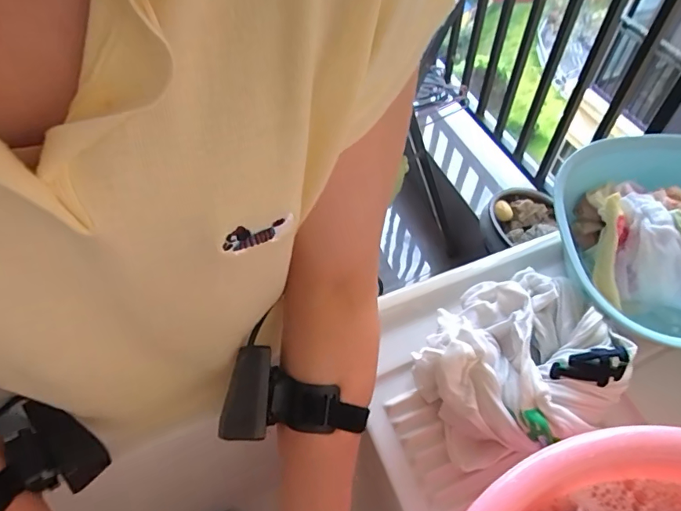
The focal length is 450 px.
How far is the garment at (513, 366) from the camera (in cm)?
41.3
